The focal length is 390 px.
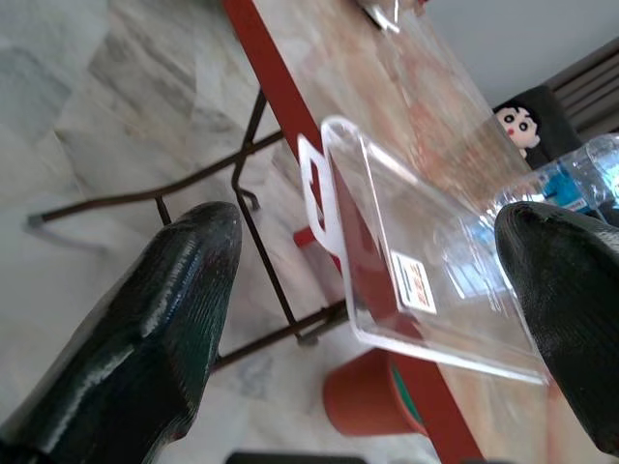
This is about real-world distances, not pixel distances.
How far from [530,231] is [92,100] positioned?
114.6cm

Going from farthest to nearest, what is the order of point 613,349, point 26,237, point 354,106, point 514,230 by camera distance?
point 26,237 → point 354,106 → point 514,230 → point 613,349

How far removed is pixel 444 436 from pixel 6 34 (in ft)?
3.975

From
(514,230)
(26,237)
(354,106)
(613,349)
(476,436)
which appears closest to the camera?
(613,349)

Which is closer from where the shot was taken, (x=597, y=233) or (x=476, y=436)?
(x=597, y=233)

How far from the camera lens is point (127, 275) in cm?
6.4

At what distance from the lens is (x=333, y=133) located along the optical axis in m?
0.187

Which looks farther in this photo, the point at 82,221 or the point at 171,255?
the point at 82,221

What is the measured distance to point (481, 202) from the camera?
0.335 m

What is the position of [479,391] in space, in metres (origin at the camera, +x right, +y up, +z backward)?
(0.074, -0.071, -0.168)

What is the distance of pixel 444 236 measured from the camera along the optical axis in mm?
222

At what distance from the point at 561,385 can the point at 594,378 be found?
0.010 meters

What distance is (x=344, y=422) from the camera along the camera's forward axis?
0.992m

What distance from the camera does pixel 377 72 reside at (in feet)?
1.006

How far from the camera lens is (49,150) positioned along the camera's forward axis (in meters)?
0.855

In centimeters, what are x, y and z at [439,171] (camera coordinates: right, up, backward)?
(9.8, 4.3, -28.9)

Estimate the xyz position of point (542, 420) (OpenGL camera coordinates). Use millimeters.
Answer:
(121, -100, -199)

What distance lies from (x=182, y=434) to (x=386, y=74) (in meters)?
0.314

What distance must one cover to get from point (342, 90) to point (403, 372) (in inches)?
6.28

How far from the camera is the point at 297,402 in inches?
38.35

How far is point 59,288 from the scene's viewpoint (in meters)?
0.762

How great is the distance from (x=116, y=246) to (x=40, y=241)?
0.142 meters
